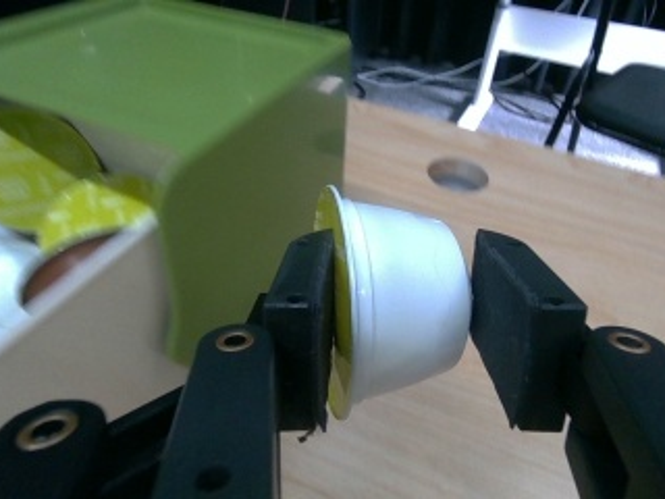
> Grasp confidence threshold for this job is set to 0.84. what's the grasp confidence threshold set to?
0.84
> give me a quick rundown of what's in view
A black two-finger gripper is holding a white capsule with a yellow-green lid above a light wood table. To the left is a green box with an open compartment holding more capsules. Cables, a white frame and part of a black chair are visible in the background.
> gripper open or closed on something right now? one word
Closed
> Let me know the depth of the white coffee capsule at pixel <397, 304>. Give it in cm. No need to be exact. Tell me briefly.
Maybe 9 centimeters.
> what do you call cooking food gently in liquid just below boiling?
Simmering
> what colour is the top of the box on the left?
Green
